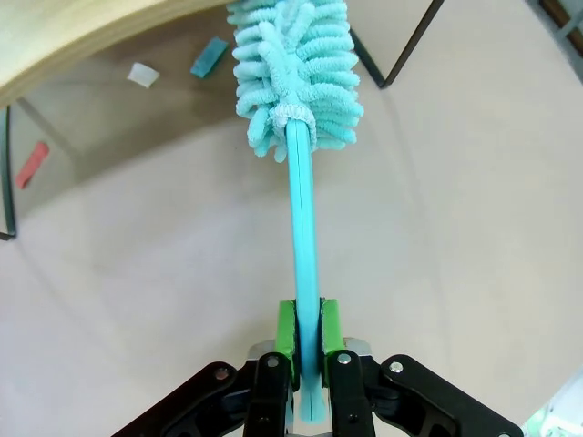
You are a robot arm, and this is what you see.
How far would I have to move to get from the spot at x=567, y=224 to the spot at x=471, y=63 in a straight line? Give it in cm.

The spot at x=567, y=224 and the spot at x=471, y=63 are 22.9 cm apart.

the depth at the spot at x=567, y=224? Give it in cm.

The spot at x=567, y=224 appears at a camera distance of 30.6 cm.

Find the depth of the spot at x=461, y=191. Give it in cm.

The spot at x=461, y=191 has a depth from the camera of 29.3 cm.

